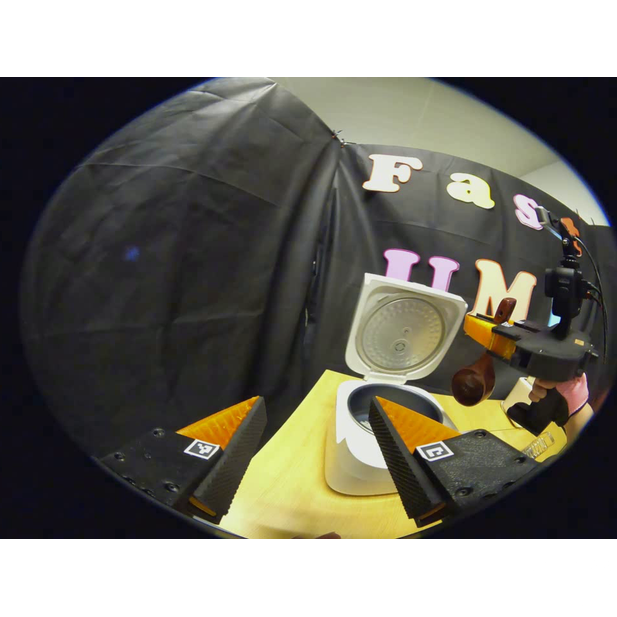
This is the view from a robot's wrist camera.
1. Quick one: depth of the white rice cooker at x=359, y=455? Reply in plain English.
Close to 16.2 centimetres.
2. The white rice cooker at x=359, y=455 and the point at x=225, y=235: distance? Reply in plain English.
It's about 52.1 centimetres.
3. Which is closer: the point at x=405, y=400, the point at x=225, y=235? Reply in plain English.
The point at x=405, y=400 is closer.
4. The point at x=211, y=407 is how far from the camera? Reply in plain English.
Approximately 46.2 centimetres.
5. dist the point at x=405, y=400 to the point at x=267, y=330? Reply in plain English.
I get 50.1 centimetres.
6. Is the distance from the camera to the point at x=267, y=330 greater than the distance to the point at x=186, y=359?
Yep
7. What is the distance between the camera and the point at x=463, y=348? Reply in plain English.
It's about 63.2 centimetres away.
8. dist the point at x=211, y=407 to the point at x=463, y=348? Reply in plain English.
Roughly 91.6 centimetres in a straight line.
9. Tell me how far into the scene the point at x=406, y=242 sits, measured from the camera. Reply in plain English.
Depth: 71.8 centimetres.
